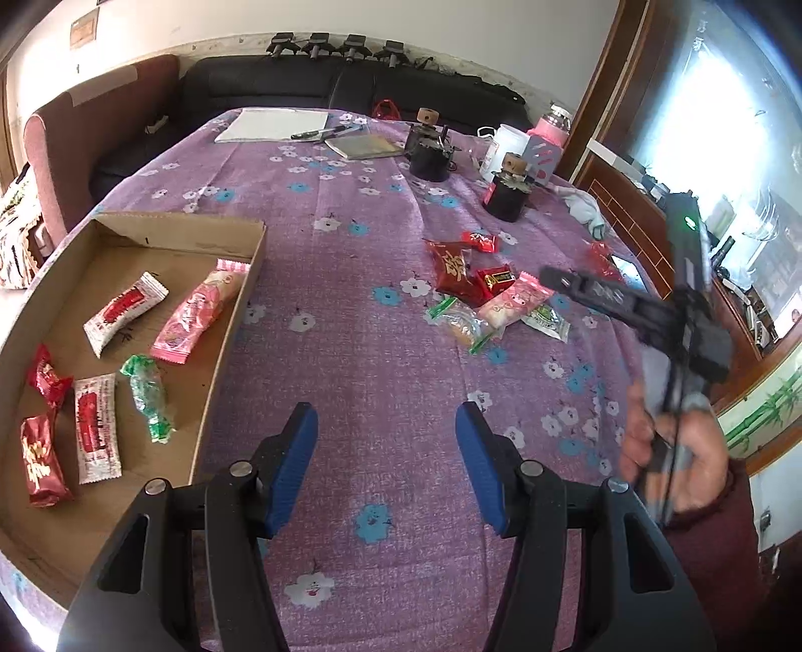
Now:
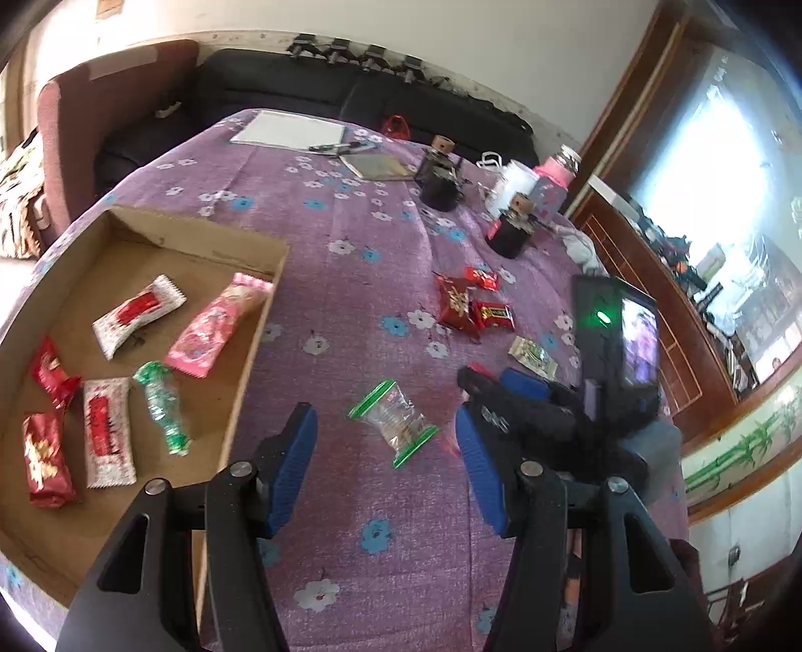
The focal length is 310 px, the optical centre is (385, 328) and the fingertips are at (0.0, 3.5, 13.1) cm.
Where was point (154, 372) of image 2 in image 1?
[137, 364]
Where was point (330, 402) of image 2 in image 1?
[317, 380]
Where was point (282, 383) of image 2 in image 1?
[268, 364]
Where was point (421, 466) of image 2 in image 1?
[422, 442]
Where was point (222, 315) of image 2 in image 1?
[202, 301]
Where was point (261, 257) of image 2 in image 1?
[241, 241]
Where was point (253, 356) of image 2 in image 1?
[232, 337]
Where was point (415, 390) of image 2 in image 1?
[411, 360]
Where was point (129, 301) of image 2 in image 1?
[114, 300]
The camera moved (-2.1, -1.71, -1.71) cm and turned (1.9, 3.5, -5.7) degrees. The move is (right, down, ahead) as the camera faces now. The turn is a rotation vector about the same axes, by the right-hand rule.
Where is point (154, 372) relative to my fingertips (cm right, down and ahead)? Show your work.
Same point in image 1: (137, 364)
Lens distortion: too large to triangulate
Estimated depth ≈ 15.7 cm
Right of the camera ≈ -14.9 cm
Down from the camera ≈ 2.8 cm
From the fingertips = (right, down, depth) − fingertips = (-14.9, 2.8, 15.7) − (0.0, 3.5, 13.1) = (-14.9, -0.7, 2.6) cm
Between the fingers? no
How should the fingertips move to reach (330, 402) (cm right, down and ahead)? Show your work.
Same point in image 1: (317, 380)
Lens distortion: small
Without the rotation = (317, 380) rotated by (-1.9, -3.5, 5.7) degrees = (291, 383)
Disparity in x = 291 − 330 = -39 px
Pixels from centre = 291 − 385 = -94 px
Depth = (focal length × move right − pixels from centre × move ahead) / disparity = (310 × (-2.1) − (-94) × (-1.71)) / (-39) = (-651 − 160.74) / (-39) = -811.74 / (-39) = 20.8 cm
Right of the camera ≈ -3.9 cm
Down from the camera ≈ 5.1 cm
From the fingertips = (right, down, depth) − fingertips = (-3.9, 5.1, 20.8) − (0.0, 3.5, 13.1) = (-3.9, 1.6, 7.7) cm
Between the fingers? no
